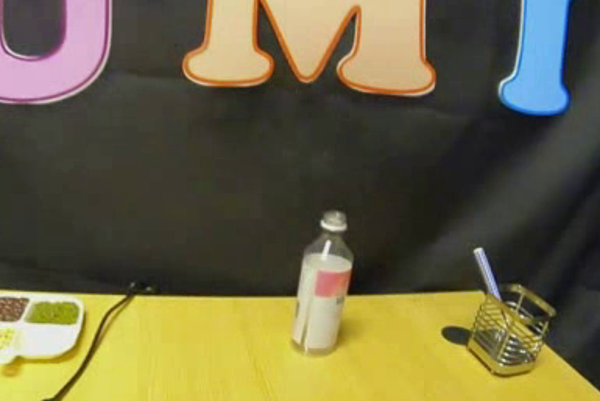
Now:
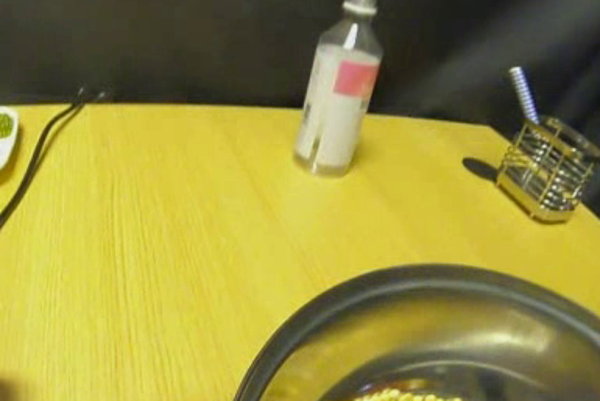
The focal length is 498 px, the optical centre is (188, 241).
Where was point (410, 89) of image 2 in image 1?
[404, 268]
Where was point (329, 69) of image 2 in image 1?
[310, 277]
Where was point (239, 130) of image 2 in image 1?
[251, 316]
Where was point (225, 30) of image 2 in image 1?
[244, 232]
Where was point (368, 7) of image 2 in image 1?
[339, 224]
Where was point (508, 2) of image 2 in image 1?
[490, 170]
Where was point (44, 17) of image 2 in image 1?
[104, 221]
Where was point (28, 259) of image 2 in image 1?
out of view
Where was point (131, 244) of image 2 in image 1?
out of view
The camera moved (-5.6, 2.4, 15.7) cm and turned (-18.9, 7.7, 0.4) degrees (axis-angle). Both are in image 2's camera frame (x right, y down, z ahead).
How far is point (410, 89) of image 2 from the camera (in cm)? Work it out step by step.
Match in image 1: (404, 268)
Lens distortion: too large to triangulate
Depth ≈ 58.5 cm
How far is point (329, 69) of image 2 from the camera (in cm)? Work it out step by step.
Match in image 1: (310, 277)
Lens distortion: too large to triangulate
Depth ≈ 39.6 cm
